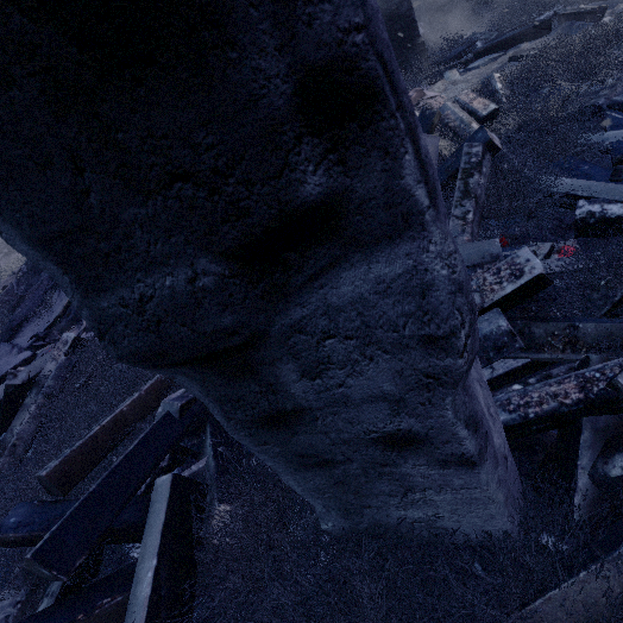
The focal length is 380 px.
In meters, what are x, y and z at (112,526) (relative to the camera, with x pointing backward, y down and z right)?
(-2.46, 1.31, -1.21)

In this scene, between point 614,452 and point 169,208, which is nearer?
point 169,208

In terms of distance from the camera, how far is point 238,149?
2.03 feet

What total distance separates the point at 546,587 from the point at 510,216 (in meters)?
2.66

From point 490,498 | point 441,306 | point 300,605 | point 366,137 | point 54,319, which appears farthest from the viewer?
point 54,319

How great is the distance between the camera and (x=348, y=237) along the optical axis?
2.65 ft

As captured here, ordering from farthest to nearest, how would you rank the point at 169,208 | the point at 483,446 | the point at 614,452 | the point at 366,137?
the point at 614,452, the point at 483,446, the point at 169,208, the point at 366,137

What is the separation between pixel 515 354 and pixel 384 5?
7.49 metres

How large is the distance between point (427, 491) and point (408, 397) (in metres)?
0.60

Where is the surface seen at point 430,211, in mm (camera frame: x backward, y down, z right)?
(-740, -202, 241)

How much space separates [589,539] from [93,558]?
2.68m

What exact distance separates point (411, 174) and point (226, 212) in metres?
0.35

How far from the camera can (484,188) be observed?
3114 millimetres

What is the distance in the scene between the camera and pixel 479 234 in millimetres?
2968

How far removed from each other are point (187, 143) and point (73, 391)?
4.14m

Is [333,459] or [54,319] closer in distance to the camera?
[333,459]

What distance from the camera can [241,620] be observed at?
1.61 m

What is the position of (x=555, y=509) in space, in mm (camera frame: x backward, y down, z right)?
(-1528, 806, 1003)

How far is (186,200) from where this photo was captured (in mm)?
681

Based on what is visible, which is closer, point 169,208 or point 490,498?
point 169,208

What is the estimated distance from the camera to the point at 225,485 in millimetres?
2149

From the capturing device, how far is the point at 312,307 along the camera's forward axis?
86cm

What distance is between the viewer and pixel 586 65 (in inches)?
156
